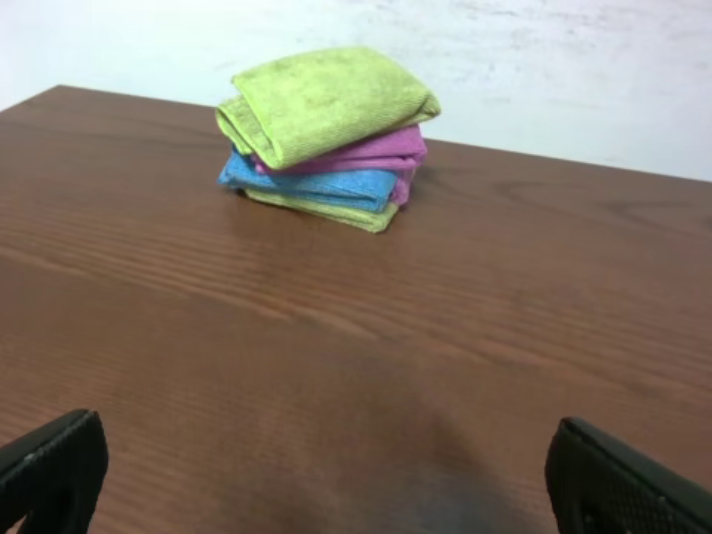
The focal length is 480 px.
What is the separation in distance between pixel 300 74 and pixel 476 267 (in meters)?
0.221

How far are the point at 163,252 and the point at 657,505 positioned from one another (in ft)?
1.221

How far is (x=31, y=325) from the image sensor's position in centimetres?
30.8

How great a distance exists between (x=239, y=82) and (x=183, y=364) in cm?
24.5

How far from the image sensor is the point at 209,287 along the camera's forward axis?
0.355 m

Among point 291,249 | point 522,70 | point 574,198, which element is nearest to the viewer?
point 291,249

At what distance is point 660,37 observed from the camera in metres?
0.536

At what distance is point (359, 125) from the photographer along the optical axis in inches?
14.87

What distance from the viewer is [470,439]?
10.81 inches

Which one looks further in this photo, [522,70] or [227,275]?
[522,70]

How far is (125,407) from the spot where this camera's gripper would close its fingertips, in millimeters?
218

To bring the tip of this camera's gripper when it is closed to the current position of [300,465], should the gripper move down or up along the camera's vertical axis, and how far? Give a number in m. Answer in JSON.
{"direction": "down", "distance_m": 0.071}

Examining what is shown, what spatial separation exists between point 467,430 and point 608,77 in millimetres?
478

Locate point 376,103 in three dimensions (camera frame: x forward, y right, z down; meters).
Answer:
(0.387, 0.015, -0.131)

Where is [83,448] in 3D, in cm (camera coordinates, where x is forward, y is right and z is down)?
(8.5, -5.0, 3.3)

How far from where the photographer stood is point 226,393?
0.924ft

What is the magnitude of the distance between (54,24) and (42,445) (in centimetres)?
78.6

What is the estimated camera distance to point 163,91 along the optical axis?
2.224 feet

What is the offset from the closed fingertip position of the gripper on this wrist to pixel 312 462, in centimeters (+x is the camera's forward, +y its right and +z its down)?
(16.0, -1.6, 7.0)

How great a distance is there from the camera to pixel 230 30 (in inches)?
24.13

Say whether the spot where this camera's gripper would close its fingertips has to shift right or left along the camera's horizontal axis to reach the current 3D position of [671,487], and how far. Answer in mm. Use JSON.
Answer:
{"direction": "right", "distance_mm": 51}

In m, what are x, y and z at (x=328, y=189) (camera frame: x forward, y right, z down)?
(0.406, -0.024, -0.066)

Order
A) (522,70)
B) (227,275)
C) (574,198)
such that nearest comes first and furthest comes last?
(227,275) → (574,198) → (522,70)

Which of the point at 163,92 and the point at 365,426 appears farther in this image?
the point at 163,92

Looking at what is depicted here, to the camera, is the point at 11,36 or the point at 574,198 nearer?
the point at 574,198

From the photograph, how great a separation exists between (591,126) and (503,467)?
1.578ft

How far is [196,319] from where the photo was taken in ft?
1.074
